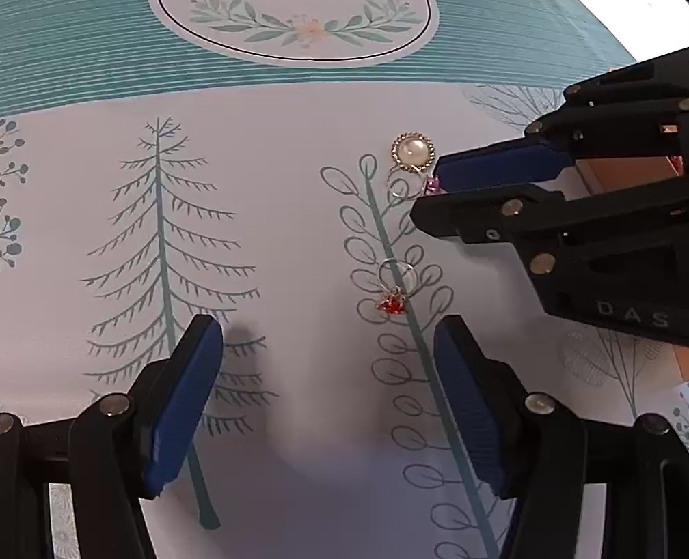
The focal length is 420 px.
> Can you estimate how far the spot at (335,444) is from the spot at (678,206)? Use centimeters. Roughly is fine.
about 12 cm
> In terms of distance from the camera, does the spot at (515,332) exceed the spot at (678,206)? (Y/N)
Y
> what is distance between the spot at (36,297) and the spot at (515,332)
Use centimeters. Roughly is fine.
about 18 cm
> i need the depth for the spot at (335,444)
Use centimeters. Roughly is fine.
about 13 cm
